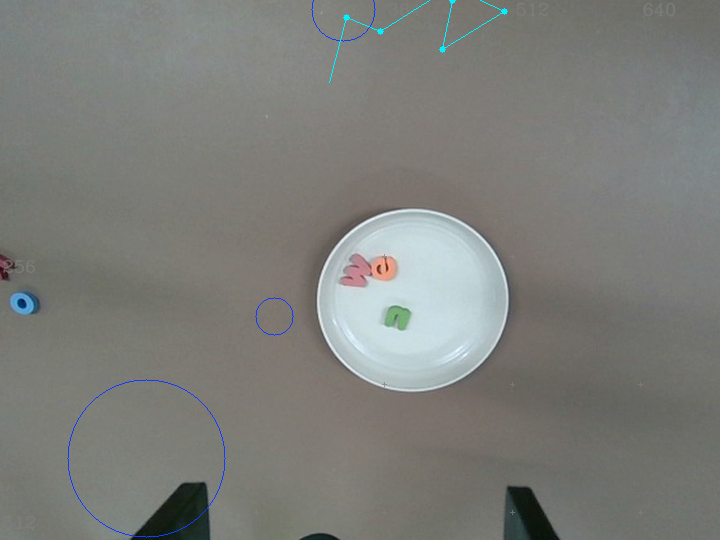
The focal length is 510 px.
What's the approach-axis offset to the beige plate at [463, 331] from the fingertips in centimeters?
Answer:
38.9 cm more.
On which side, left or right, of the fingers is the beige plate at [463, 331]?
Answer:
Hmm, right.
